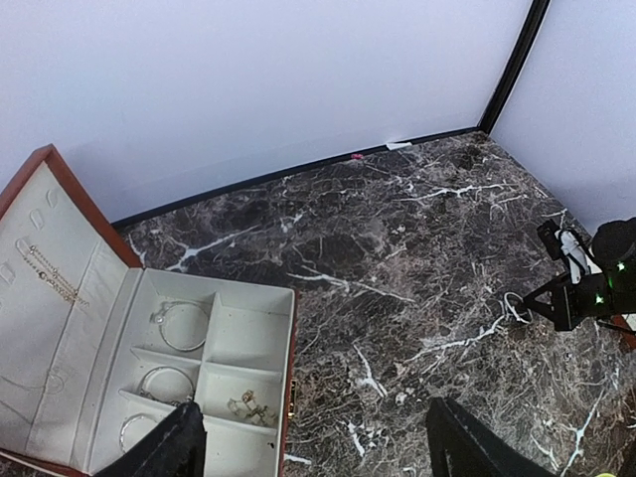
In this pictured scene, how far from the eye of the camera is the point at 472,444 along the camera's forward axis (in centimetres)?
6.3

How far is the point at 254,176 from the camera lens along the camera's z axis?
0.557 m

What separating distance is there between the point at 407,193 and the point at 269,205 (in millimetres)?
238

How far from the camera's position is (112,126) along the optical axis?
0.361 metres

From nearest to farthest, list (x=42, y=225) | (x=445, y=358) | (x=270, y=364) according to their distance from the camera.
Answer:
(x=42, y=225) < (x=270, y=364) < (x=445, y=358)

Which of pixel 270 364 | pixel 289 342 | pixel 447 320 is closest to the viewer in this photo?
pixel 289 342

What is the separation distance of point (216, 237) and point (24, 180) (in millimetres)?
280

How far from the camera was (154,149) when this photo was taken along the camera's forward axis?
1.378 feet

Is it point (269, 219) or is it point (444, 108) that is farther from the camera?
point (444, 108)

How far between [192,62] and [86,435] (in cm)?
41.6

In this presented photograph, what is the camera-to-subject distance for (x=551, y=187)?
0.714m

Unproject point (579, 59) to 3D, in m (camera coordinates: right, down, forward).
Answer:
(0.609, -0.407, 0.523)

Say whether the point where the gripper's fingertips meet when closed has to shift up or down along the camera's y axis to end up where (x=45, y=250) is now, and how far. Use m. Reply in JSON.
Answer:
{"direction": "up", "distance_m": 0.045}

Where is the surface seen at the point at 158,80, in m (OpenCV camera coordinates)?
(-0.182, -0.191, 0.354)

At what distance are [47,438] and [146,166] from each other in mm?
360

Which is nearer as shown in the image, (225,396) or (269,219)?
(225,396)

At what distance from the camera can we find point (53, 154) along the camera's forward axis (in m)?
0.218

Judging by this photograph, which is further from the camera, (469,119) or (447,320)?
(469,119)

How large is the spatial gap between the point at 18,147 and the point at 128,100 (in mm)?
154

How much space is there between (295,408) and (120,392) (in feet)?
0.591

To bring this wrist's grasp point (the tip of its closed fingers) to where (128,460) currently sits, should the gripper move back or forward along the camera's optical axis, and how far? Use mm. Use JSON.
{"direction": "back", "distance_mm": 35}

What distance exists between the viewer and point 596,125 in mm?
550

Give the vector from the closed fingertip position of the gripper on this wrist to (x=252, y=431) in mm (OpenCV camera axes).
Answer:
(-58, 134, 203)

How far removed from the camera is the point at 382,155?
626mm

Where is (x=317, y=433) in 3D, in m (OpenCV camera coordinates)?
(0.008, 0.200, 0.314)

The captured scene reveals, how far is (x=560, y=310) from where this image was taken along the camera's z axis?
34.4 cm

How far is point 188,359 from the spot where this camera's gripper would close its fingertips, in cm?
25.6
